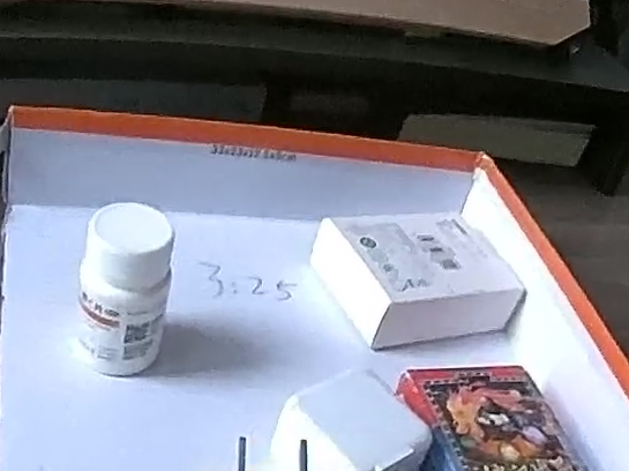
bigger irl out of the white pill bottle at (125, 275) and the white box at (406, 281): the white box
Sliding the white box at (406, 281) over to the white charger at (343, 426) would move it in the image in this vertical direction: down.
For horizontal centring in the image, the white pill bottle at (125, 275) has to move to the right.
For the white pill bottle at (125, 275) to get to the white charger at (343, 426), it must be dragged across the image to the right.
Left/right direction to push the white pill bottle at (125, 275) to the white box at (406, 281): right.
